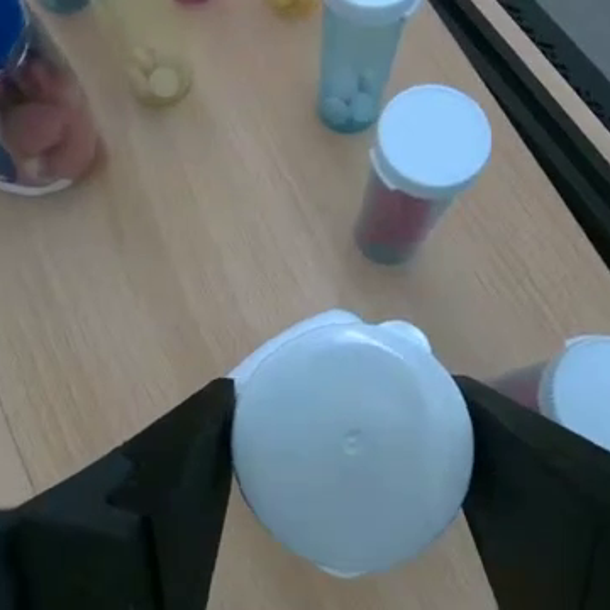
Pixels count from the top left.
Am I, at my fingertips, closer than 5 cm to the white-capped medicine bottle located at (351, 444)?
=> yes
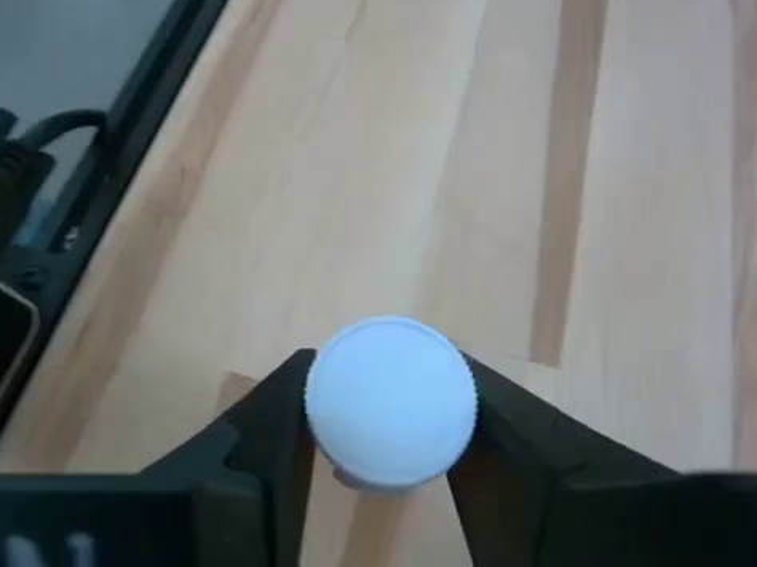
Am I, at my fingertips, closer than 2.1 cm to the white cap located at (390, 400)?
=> no
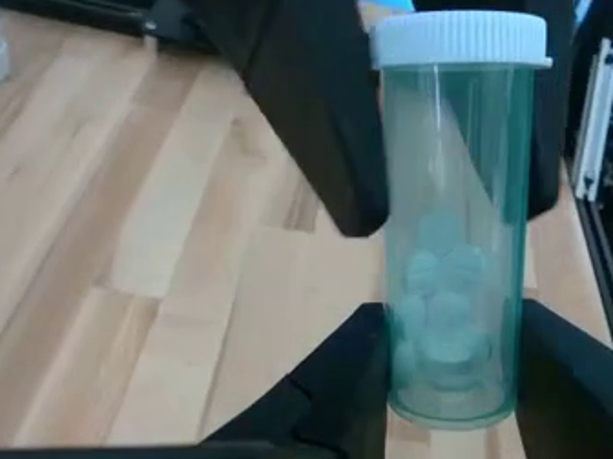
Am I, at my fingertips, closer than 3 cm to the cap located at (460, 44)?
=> no
